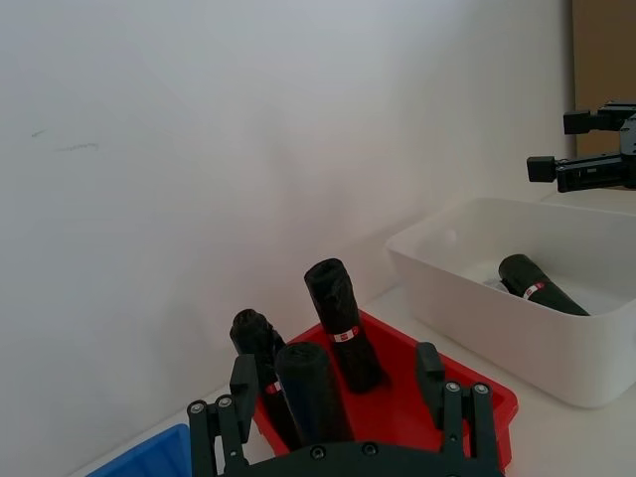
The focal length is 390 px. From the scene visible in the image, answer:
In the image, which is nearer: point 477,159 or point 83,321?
point 83,321

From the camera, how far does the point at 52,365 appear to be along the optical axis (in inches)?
17.27

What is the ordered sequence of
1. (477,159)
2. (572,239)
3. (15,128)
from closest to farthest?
(15,128) → (572,239) → (477,159)

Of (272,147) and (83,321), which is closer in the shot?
(83,321)

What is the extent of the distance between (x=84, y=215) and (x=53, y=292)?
0.092 m

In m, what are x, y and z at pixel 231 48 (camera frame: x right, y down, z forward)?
(-0.107, -0.222, 0.469)

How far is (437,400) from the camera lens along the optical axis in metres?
0.157

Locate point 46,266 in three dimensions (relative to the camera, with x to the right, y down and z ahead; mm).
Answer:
(-295, 37, 418)

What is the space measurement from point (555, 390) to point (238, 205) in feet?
1.335

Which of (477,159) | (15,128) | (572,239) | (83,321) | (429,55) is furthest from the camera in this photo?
(477,159)

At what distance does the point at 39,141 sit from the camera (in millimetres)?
395

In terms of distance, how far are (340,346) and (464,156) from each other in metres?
0.441

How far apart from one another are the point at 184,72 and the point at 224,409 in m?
0.409

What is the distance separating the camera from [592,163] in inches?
10.43

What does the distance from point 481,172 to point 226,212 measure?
48.2 centimetres

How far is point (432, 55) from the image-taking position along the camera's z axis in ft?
2.030

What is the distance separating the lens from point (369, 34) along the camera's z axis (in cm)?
55.7

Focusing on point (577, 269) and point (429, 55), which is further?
point (429, 55)

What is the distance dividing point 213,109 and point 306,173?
150mm

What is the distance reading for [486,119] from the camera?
0.706 metres

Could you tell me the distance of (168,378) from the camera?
1.667ft

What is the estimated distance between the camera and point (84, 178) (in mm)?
421

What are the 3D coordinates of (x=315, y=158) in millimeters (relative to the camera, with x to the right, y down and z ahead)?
(-6, -104, 552)
